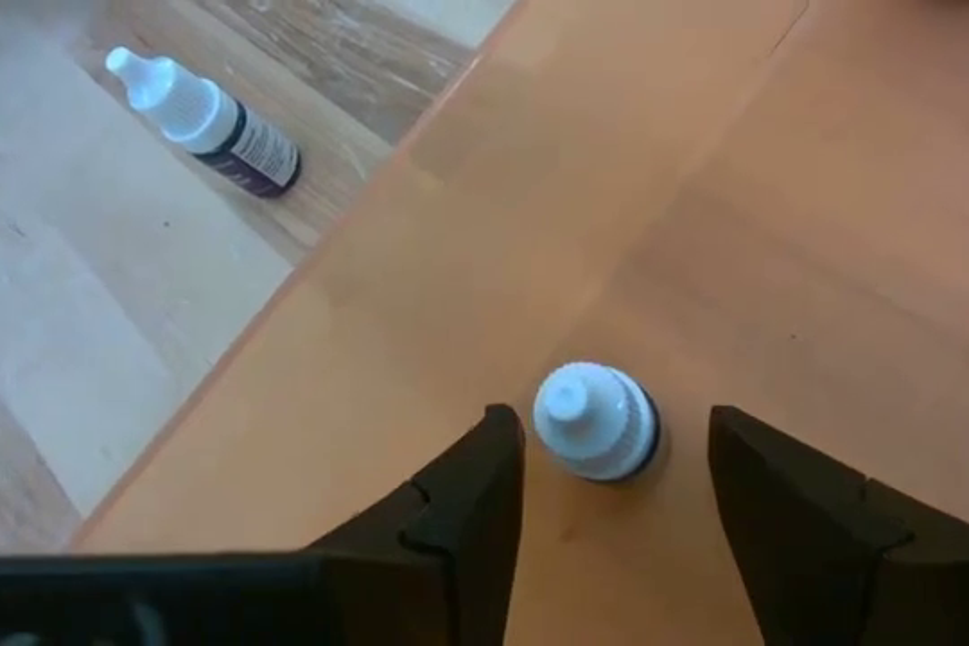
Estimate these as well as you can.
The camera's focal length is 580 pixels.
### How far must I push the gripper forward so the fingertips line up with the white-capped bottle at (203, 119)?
0.052 metres

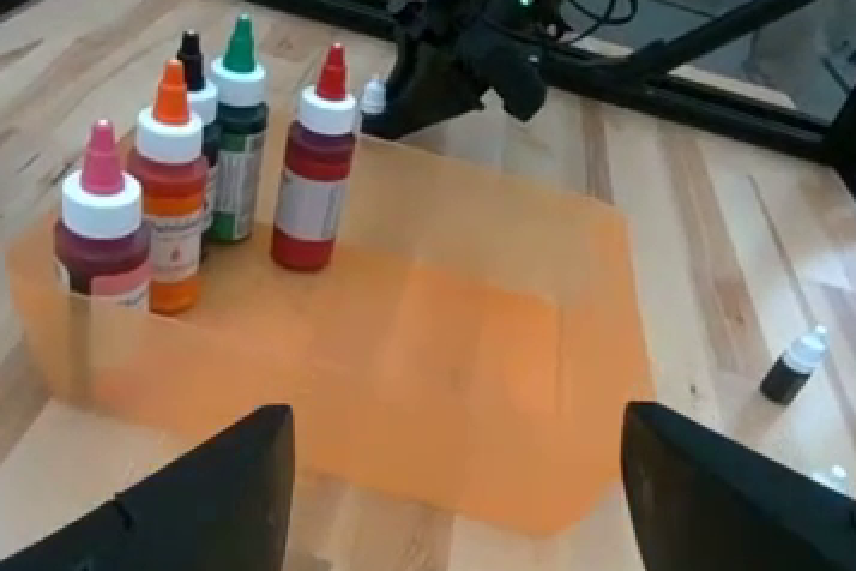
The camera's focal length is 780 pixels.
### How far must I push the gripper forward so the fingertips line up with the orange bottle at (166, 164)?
0.227 metres

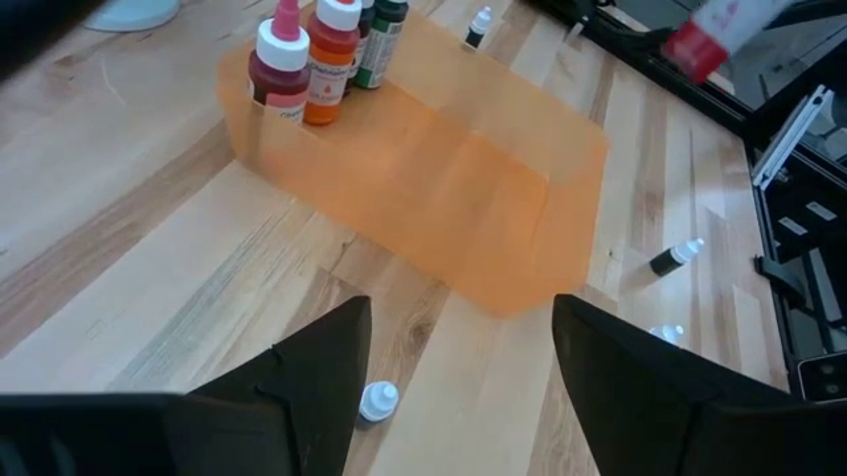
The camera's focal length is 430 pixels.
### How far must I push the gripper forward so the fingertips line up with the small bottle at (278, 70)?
0.158 metres

